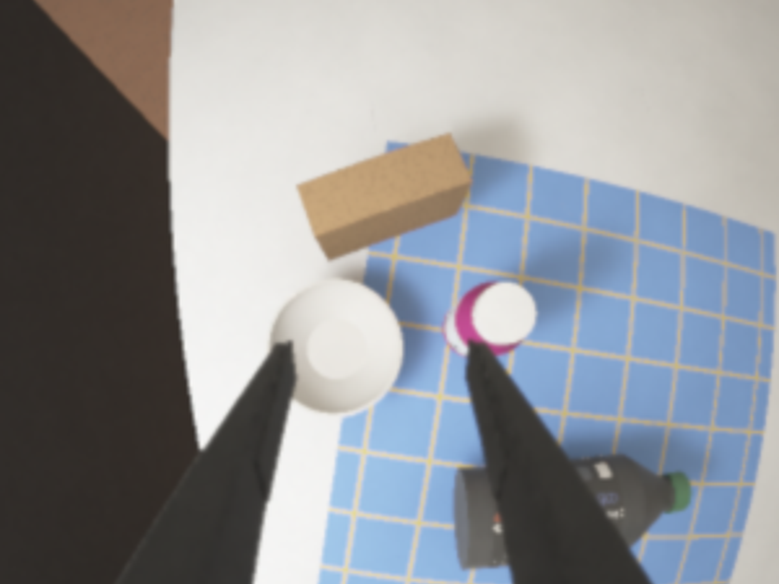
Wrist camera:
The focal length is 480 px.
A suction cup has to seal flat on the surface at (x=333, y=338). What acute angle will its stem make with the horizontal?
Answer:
90°
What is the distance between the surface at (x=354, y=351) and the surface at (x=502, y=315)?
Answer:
12.8 cm
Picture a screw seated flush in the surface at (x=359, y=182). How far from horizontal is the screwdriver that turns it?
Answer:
90°
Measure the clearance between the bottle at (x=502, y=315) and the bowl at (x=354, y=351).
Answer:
3.0 cm
